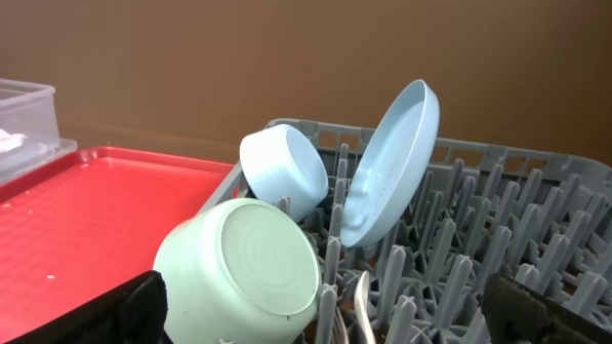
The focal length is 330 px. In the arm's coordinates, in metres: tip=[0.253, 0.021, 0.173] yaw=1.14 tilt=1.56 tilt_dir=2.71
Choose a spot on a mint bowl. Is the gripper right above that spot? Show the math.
Mint bowl: pixel (246, 260)
Going straight down, the gripper lands: below the picture
Error right in the picture ≈ -0.041 m
Error up in the picture ≈ 0.091 m
Picture right, in the arm's axes = (cos(yaw), sin(yaw)) = (cos(1.14), sin(1.14)) = (0.418, 0.909)
Picture up, in the arm's axes = (-sin(yaw), cos(yaw)) = (-0.909, 0.418)
Move = error right * picture right + error up * picture up = -0.041 * (0.418, 0.909) + 0.091 * (-0.909, 0.418) = (-0.100, 0.001) m
New position = tip + move = (0.253, 0.021) + (-0.100, 0.001) = (0.153, 0.022) m
Length of the move = sqrt((-0.100)^2 + 0.001^2) = 0.100 m
Lined up (within 0.02 m)? 0.100 >= 0.02, so no
